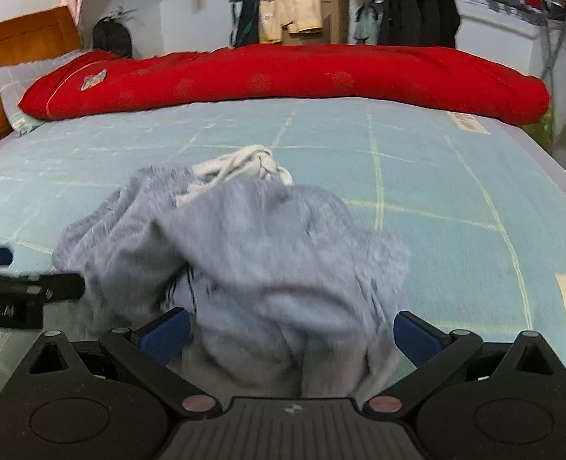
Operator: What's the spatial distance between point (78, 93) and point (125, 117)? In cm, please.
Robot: around 31 cm
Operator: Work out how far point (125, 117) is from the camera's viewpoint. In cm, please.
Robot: around 73 cm
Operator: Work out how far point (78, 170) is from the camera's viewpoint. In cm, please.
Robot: around 47 cm
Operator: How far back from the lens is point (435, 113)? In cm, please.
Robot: around 64 cm
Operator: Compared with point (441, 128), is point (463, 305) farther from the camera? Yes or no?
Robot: no
